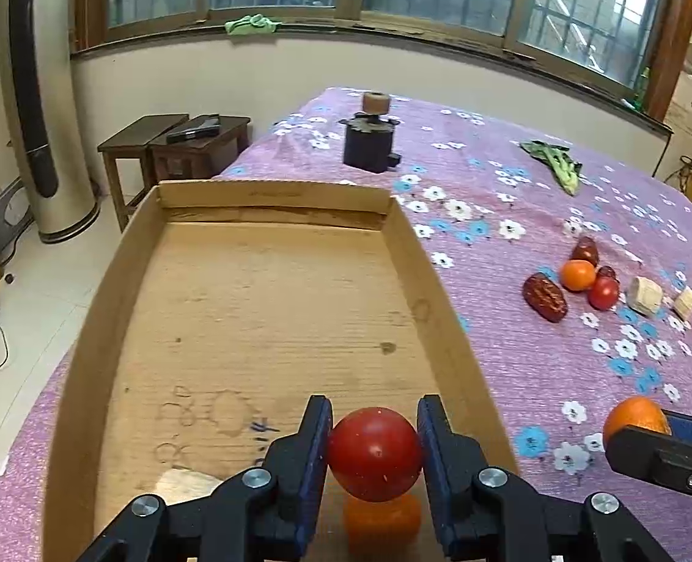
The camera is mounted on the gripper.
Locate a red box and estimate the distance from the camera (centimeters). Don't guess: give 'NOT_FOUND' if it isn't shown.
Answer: NOT_FOUND
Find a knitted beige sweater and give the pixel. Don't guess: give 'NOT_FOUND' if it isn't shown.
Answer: NOT_FOUND
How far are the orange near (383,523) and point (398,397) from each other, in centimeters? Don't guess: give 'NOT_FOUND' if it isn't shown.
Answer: 8.5 centimetres.
